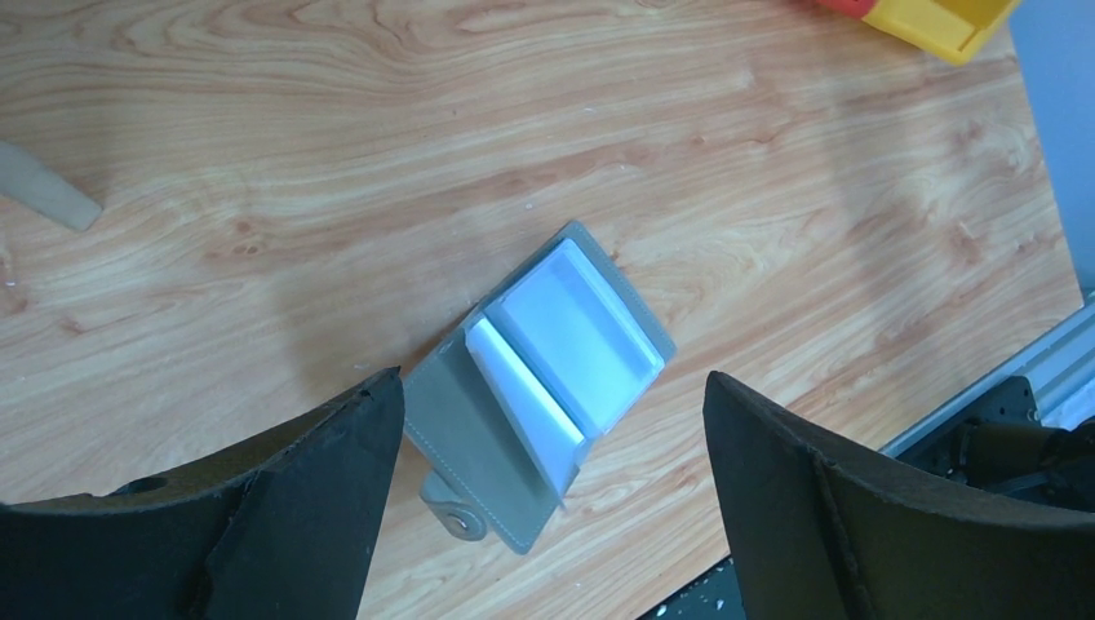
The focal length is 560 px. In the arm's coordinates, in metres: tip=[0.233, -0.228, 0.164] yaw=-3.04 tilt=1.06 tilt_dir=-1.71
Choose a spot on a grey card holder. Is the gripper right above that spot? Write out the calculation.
Grey card holder: at (530, 380)
Where the gripper would land: (447, 380)
Offset right in the picture ≈ 0.045 m
Offset up in the picture ≈ 0.000 m
Picture right, in the arm's axes = (cos(yaw), sin(yaw)) = (cos(-3.04), sin(-3.04)) = (-0.995, -0.101)
Picture up, in the arm's axes = (-sin(yaw), cos(yaw)) = (0.101, -0.995)
Move = offset right * picture right + offset up * picture up = 0.045 * (-0.995, -0.101) + 0.000 * (0.101, -0.995) = (-0.045, -0.005) m
Target = tip + move = (0.233, -0.228) + (-0.045, -0.005) = (0.188, -0.233) m
Distance to move = sqrt((-0.045)^2 + (-0.005)^2) = 0.045 m
Lined up (within 0.02 m)? 0.045 >= 0.02, so no
